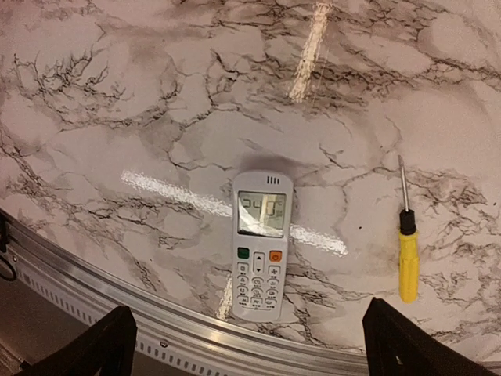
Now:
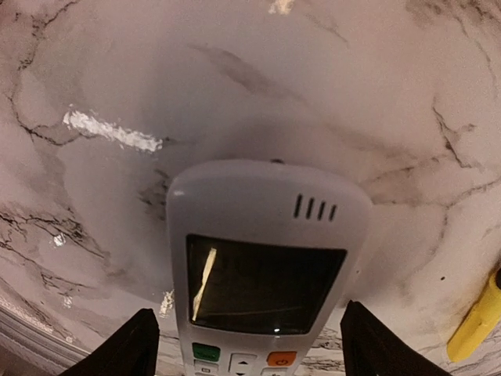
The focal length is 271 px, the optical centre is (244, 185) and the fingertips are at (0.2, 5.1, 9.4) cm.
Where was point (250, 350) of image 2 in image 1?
[261, 249]
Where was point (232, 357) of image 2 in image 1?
[254, 255]
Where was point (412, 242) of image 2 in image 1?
[331, 205]
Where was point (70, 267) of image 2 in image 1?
[180, 228]
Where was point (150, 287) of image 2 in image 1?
[219, 232]
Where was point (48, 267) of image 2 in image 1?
[166, 231]
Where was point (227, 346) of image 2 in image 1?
[252, 247]
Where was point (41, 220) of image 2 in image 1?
[171, 203]
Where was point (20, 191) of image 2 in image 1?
[163, 190]
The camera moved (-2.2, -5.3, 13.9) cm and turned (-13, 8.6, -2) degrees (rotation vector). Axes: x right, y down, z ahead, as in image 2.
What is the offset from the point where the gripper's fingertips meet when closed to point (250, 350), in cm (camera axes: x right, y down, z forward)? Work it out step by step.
Match in image 1: (261, 249)
Lens distortion: too large to triangulate
Estimated depth ≈ 7.7 cm
Right of the camera ≈ 0.2 cm
Down from the camera ≈ 5.4 cm
From the fingertips = (right, down, depth) - fingertips = (0.2, 5.4, 7.7) - (0.2, 5.1, 9.4) = (0.0, 0.3, -1.7) cm
Between the fingers? yes
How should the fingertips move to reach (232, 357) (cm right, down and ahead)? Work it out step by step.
Match in image 1: (254, 255)
Lens distortion: too large to triangulate
Estimated depth ≈ 8.0 cm
Right of the camera ≈ -0.4 cm
Down from the camera ≈ 5.9 cm
From the fingertips = (right, down, depth) - fingertips = (-0.4, 5.9, 8.0) - (0.2, 5.1, 9.4) = (-0.6, 0.8, -1.4) cm
Between the fingers? yes
